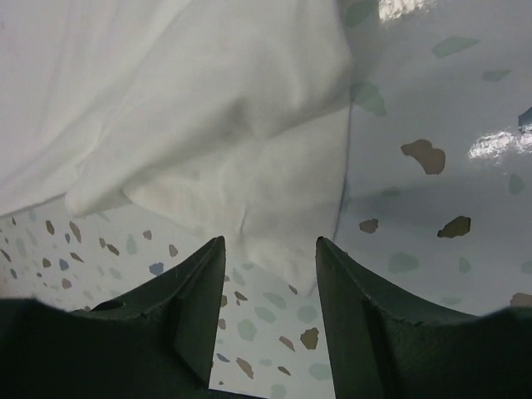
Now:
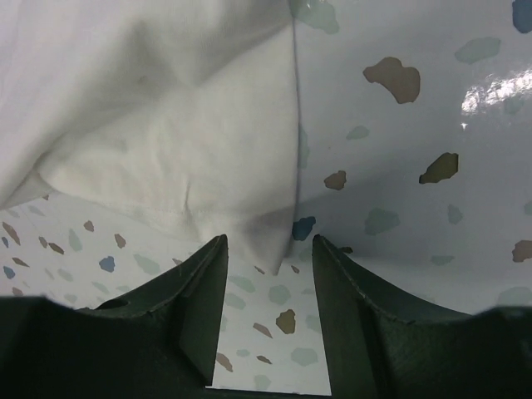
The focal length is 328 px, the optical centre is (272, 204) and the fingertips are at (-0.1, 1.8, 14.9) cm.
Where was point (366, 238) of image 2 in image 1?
[389, 274]
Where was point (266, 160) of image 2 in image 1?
[313, 202]
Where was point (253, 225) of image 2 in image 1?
[294, 252]
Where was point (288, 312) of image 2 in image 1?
[313, 330]
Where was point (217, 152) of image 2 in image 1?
[274, 190]
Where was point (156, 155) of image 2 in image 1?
[223, 186]
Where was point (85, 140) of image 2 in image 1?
[167, 169]
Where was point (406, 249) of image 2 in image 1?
[421, 288]
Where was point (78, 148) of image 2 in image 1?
[159, 174]
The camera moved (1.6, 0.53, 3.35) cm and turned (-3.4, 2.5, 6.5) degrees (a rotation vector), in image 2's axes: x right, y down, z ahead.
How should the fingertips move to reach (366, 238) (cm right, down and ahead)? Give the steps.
Match in image 1: (389, 274)
Lens distortion: small
With the camera's turn undone = (389, 274) rotated by (3.4, -2.5, -6.5) degrees = (378, 241)
Shift in x = 378 - 366 = 12 px
Pixels from centre = 378 - 272 = 106 px
Depth = (focal length * move right - pixels from centre * move ahead) / shift = (328 * 1.6 - 106 * 3.35) / 12 = (524.8 - 355.1) / 12 = 169.7 / 12 = 14.1 cm
Right of the camera = (x - centre x) * depth / focal length = (366 - 272) * 14.1 / 328 = 4.0 cm
Down from the camera = (y - centre y) * depth / focal length = (238 - 204) * 14.1 / 328 = 1.5 cm
Offset = (right, down, depth) - fingertips = (4.0, 1.5, 14.1) - (-0.1, 1.8, 14.9) = (4.1, -0.3, -0.8) cm
Is that point where the fingertips would close? maybe
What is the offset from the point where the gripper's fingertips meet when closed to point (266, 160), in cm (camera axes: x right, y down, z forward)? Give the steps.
Match in image 1: (313, 202)
Lens distortion: small
With the camera's turn undone = (313, 202) rotated by (3.4, -2.5, -6.5) degrees = (297, 179)
Shift in x = 297 - 266 = 31 px
Pixels from centre = 297 - 272 = 25 px
Depth = (focal length * move right - pixels from centre * move ahead) / shift = (328 * 1.6 - 25 * 3.35) / 31 = (524.8 - 83.75) / 31 = 441.05 / 31 = 14.2 cm
Right of the camera = (x - centre x) * depth / focal length = (266 - 272) * 14.2 / 328 = -0.3 cm
Down from the camera = (y - centre y) * depth / focal length = (160 - 204) * 14.2 / 328 = -1.9 cm
Offset = (right, down, depth) - fingertips = (-0.3, -1.9, 14.2) - (-0.1, 1.8, 14.9) = (-0.2, -3.7, -0.7) cm
Is that point where the fingertips would close? no
